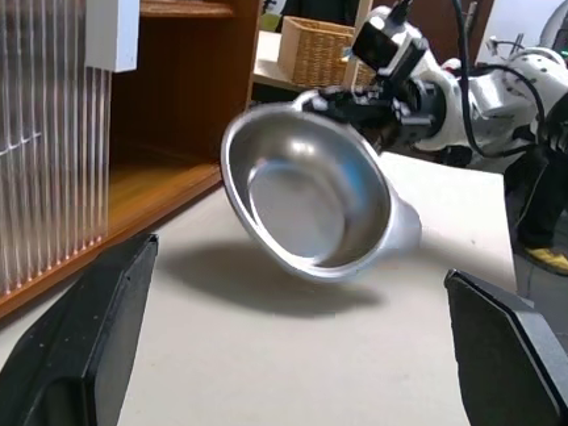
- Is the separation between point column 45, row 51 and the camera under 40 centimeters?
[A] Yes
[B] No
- A
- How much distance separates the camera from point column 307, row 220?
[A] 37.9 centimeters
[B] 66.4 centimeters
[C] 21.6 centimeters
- A
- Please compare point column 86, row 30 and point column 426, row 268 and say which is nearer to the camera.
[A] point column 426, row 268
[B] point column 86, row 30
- B
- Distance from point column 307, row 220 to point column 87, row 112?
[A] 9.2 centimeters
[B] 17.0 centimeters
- B
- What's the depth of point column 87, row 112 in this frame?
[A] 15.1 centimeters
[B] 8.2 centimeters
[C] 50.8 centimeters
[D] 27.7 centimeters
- D
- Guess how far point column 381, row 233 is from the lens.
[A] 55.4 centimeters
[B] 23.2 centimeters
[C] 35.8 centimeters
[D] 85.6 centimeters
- C
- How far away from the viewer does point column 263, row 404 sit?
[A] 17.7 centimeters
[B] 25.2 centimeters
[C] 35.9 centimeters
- B
